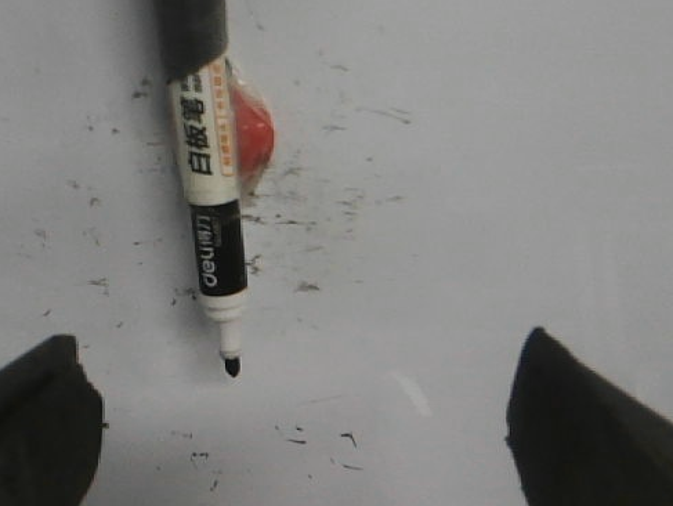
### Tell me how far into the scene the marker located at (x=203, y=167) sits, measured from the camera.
18 centimeters.

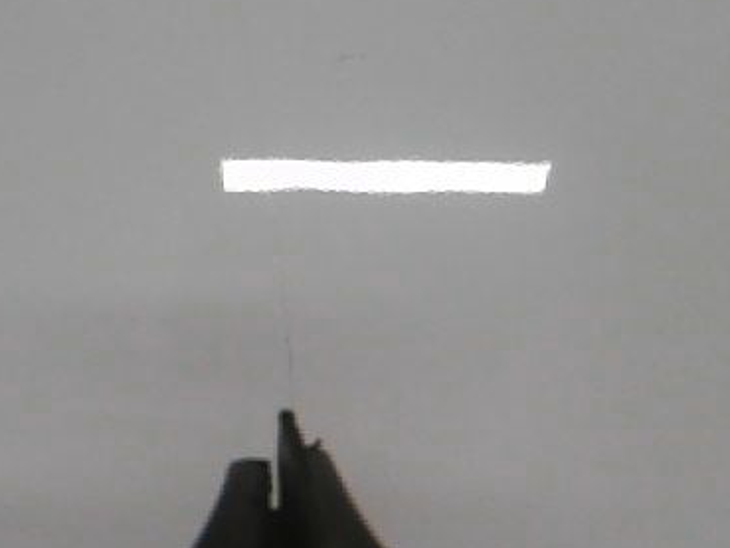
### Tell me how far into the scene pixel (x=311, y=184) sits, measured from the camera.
31 centimeters.

